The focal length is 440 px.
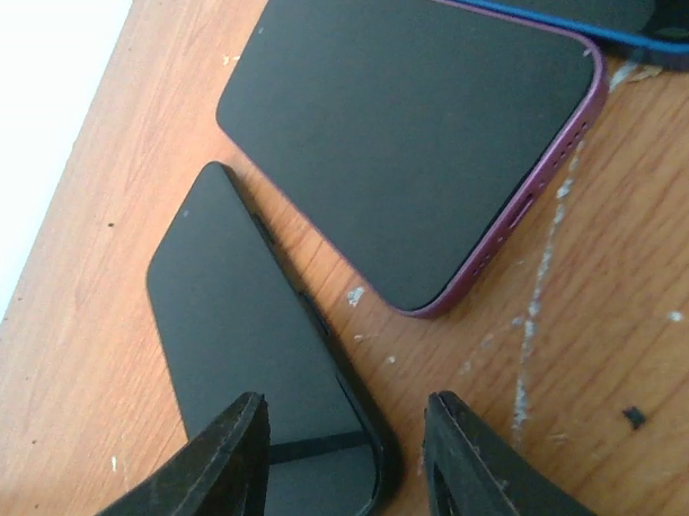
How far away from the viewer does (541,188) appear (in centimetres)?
9.2

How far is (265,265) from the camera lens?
5.58 inches

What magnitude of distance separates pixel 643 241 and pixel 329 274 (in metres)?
0.081

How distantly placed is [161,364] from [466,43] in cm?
17.5

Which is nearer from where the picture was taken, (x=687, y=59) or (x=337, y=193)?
(x=687, y=59)

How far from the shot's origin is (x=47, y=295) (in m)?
0.366

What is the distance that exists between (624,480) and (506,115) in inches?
2.86

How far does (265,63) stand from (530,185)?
4.84 inches

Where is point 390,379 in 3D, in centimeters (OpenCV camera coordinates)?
(1.2, 3.0, 11.0)

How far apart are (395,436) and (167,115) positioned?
0.237m

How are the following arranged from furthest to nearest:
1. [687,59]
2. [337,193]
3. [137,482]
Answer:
[137,482] → [337,193] → [687,59]

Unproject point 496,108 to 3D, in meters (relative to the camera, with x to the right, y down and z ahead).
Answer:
(0.034, -0.033, 0.098)

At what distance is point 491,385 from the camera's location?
0.092 meters

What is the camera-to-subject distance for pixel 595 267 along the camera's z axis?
8.4cm

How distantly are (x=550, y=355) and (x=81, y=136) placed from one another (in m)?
0.460

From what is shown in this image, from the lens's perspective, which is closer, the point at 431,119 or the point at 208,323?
the point at 431,119

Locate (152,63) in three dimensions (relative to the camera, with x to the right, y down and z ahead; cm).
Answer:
(-13.6, -13.8, 31.1)

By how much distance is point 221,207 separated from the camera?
169 millimetres

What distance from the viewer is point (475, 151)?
0.099 m

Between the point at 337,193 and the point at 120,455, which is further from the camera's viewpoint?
the point at 120,455

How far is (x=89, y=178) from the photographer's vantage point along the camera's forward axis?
1.170 ft

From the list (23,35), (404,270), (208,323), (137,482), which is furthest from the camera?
(23,35)

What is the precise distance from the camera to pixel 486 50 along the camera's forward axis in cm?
10.2
